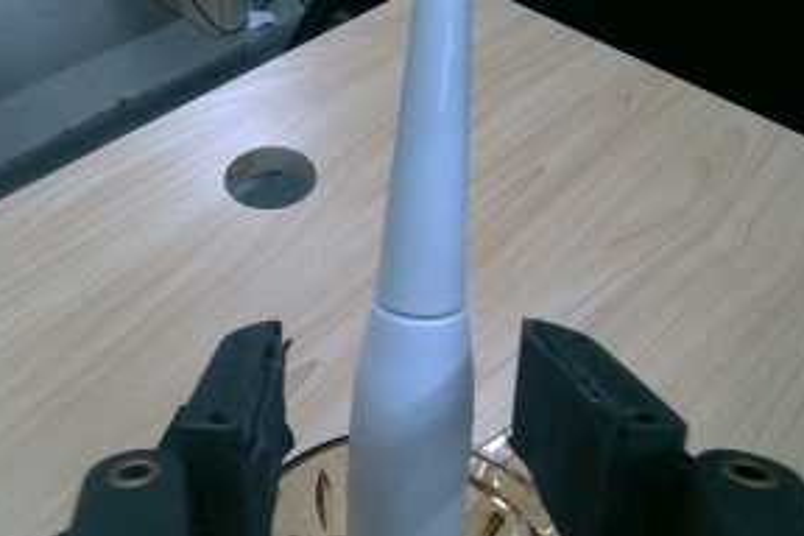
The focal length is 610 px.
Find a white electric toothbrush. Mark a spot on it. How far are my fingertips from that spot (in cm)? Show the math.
Where the fingertips would meet: pixel (389, 375), depth ≈ 11.4 cm
White electric toothbrush: pixel (414, 383), depth ≈ 8.5 cm
Ahead = object depth - fingertip depth = 8.5 - 11.4 = -2.9 cm
Right of the fingertips ≈ 0.1 cm
Down from the fingertips ≈ -0.1 cm
Distance = √(ahead² + right² + down²) = √((-2.9)² + 0.1² + (-0.1)²) = 2.9 cm
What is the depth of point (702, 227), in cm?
31.0
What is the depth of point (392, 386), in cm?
8.6
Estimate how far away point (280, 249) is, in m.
0.298
